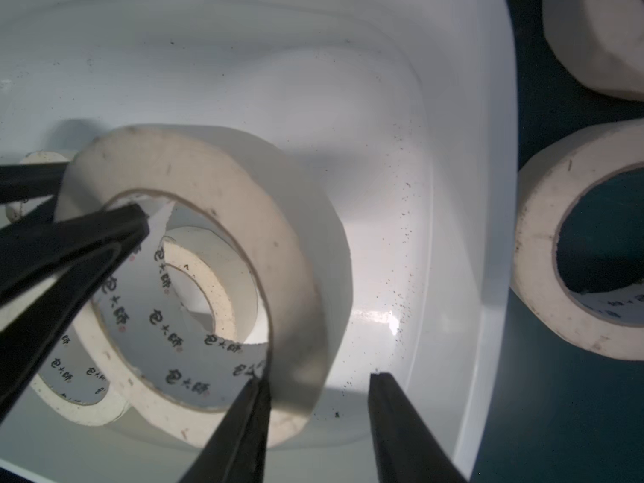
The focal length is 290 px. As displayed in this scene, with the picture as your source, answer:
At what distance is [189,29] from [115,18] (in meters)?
0.06

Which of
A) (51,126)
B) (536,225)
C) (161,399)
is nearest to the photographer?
(161,399)

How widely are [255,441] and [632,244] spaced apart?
0.24 meters

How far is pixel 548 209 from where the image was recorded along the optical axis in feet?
0.51

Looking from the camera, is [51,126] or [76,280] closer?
[76,280]

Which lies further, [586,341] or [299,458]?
[299,458]

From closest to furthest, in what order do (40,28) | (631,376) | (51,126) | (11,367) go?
(11,367), (631,376), (40,28), (51,126)

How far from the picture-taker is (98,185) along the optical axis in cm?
9.2

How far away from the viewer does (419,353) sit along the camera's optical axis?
22.2 cm

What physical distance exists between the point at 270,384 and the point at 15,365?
0.08 metres

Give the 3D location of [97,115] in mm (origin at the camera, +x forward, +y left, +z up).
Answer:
(236, 192, 100)

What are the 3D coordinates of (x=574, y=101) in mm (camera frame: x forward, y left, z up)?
(174, -148, 77)

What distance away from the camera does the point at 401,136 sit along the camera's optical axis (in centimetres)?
19.2

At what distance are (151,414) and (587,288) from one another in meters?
0.26

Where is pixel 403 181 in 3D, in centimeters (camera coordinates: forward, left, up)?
(19.8, -5.5, 3.8)

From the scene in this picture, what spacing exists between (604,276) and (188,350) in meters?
0.25

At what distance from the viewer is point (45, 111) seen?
247mm

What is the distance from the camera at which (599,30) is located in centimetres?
13.9

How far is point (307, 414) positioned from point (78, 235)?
0.289 feet

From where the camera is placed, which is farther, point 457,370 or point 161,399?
point 457,370

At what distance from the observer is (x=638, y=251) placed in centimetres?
18.3

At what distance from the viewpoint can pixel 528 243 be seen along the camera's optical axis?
0.16 meters

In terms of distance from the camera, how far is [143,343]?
0.12 meters
